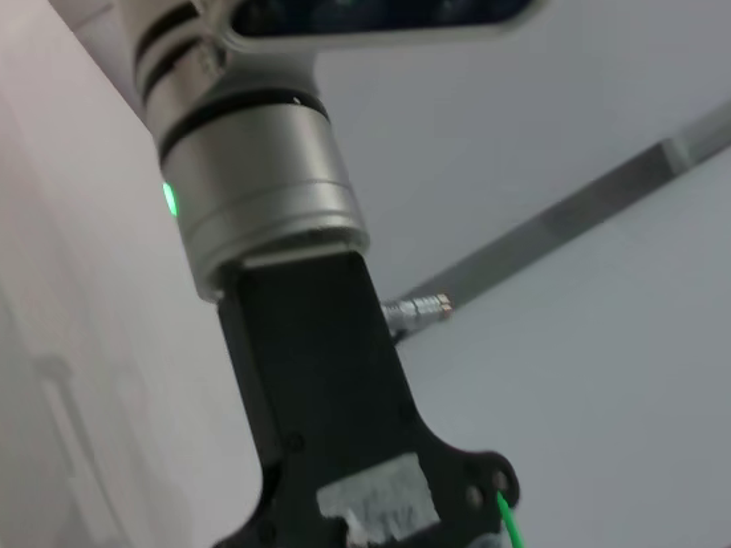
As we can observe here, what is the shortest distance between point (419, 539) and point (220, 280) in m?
0.09

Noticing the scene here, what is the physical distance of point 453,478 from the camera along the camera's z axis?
211 mm

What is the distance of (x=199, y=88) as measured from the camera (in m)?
0.23

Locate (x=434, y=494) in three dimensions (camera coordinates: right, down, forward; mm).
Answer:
(18, 57, 208)

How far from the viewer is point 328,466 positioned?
8.12 inches

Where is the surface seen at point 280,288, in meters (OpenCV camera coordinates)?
(-0.024, 0.004, 0.226)

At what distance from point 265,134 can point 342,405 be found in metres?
0.08

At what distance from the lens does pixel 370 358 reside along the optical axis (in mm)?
223

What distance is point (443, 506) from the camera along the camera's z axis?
0.21 meters

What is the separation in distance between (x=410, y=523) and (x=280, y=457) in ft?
0.12

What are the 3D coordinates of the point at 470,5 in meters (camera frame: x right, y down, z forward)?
(0.025, -0.065, 0.196)

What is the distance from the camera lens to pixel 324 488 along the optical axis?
20.4 centimetres

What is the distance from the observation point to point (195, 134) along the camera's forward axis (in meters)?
0.23

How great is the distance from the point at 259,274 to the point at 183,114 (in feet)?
0.17

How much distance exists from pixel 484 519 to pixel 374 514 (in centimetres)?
2.9

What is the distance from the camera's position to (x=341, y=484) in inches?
8.07

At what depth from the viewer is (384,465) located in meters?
0.21

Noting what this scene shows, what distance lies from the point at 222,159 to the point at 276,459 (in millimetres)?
84
